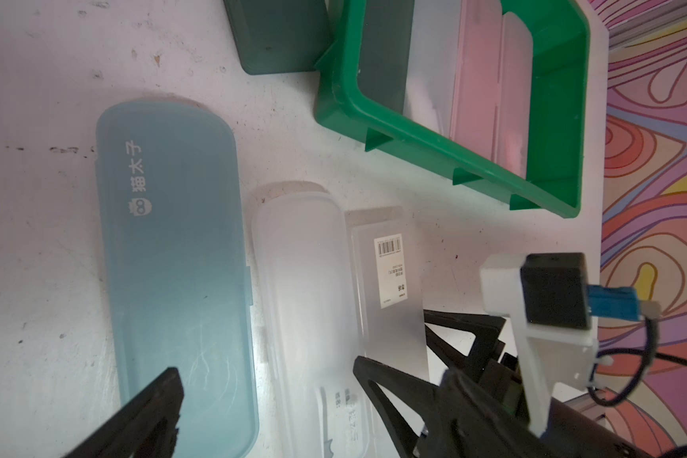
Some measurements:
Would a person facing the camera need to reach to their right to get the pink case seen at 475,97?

no

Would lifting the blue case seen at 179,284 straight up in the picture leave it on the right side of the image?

no

